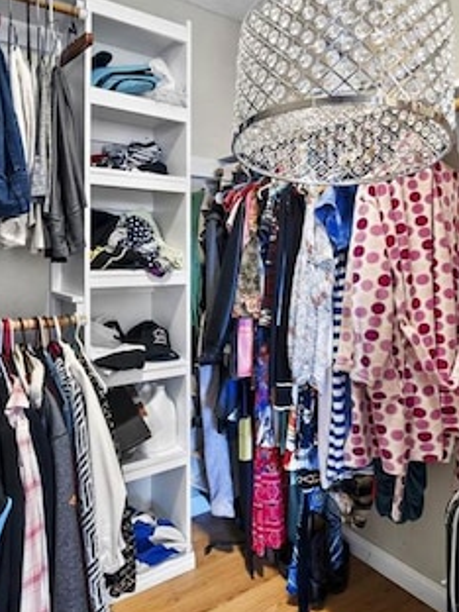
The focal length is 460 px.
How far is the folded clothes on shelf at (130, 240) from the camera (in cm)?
171.4
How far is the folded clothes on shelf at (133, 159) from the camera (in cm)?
175.1
